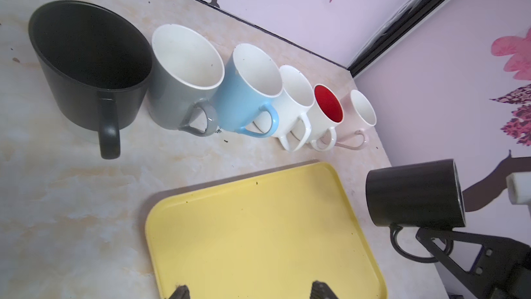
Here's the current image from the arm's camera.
<question>For avoiding the matte black end mug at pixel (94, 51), which lateral direction is correct for the gripper?</question>
<answer>Right.</answer>
<question>Along the camera's axes, how far is it from the yellow tray at pixel (245, 239) to the matte black end mug at pixel (94, 51) in each of left/right, up/down and forward/back?</question>
<answer>15.5 cm left, 20.3 cm up, 7.9 cm back.</answer>
